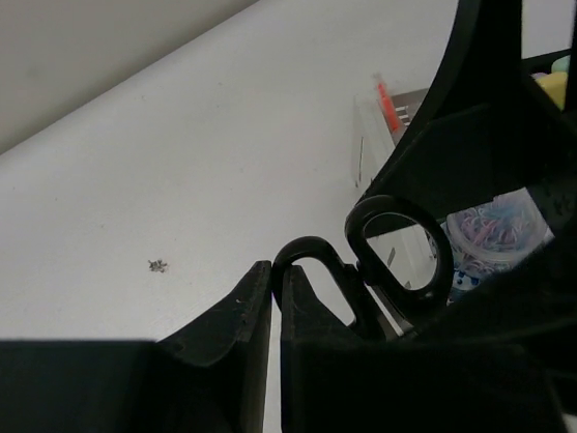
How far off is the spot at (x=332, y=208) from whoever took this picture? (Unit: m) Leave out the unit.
0.434

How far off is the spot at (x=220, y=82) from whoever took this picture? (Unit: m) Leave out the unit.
0.522

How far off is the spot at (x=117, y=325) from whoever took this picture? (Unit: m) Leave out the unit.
0.415

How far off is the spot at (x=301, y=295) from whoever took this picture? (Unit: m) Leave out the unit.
0.108

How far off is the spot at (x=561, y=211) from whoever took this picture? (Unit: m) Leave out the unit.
0.138

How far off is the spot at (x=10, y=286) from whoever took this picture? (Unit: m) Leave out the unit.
0.450

